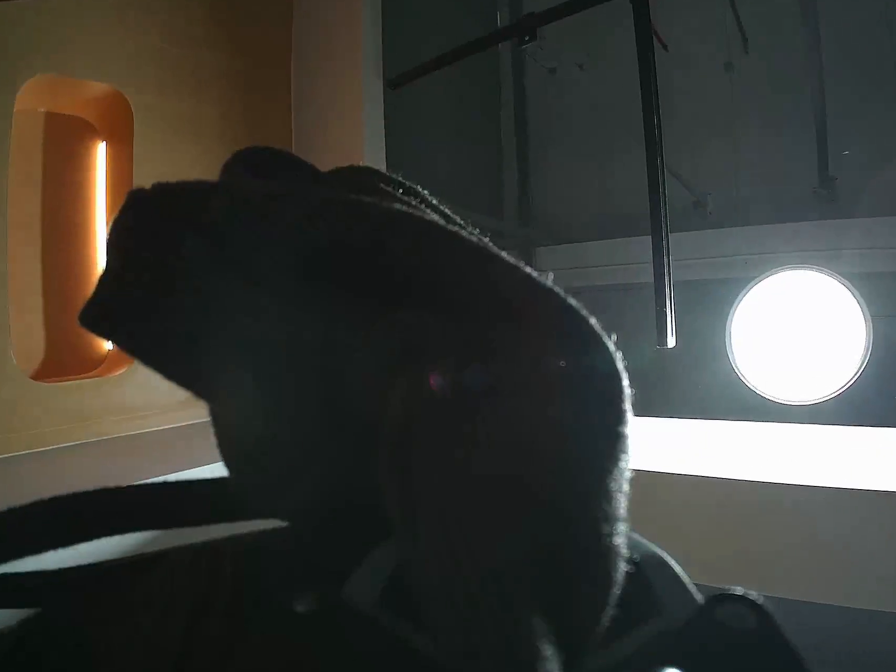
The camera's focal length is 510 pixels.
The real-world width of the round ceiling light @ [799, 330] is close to 43 cm.
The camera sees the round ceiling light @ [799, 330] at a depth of 156 cm.
